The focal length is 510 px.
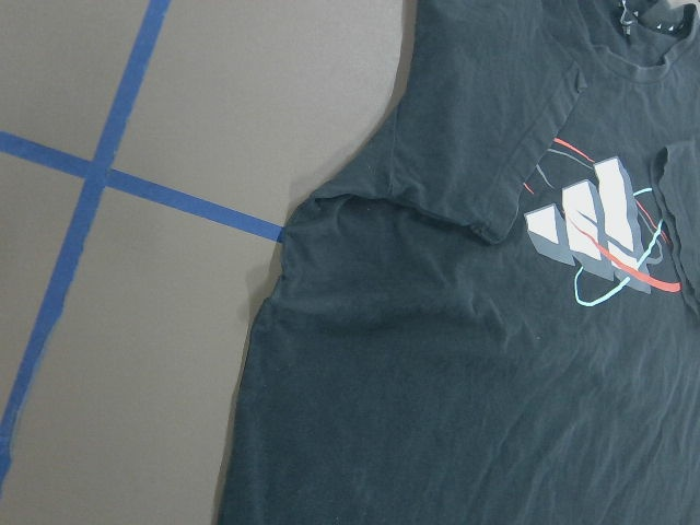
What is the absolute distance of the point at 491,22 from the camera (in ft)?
1.32

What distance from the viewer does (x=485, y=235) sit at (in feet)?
1.22

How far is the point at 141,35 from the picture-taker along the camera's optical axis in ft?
0.93

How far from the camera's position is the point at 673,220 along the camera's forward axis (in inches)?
19.15

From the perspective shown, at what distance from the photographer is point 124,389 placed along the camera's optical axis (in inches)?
10.34

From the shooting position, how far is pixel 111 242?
0.872ft

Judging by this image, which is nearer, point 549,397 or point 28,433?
point 28,433

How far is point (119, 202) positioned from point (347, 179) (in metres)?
0.14

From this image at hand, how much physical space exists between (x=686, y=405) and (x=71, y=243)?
51.9cm

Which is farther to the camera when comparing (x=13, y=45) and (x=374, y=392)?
(x=374, y=392)

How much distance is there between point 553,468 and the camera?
0.39 m

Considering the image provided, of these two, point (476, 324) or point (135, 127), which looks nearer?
point (135, 127)

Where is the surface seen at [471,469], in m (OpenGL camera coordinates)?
(0.084, -0.142, -0.353)

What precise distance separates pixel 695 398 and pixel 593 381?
0.473 ft

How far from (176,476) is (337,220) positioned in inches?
6.83

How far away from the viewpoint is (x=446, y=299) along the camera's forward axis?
350mm

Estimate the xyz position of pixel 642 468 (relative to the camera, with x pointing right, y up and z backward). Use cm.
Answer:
(25.1, -17.5, -43.6)

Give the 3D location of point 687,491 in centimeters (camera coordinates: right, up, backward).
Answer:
(30.9, -20.7, -46.3)

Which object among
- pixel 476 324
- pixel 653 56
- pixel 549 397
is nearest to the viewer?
pixel 476 324

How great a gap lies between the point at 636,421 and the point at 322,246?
0.32m

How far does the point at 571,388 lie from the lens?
403 mm

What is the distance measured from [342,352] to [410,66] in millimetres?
209

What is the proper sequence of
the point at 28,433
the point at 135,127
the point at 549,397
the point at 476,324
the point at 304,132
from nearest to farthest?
1. the point at 28,433
2. the point at 135,127
3. the point at 304,132
4. the point at 476,324
5. the point at 549,397
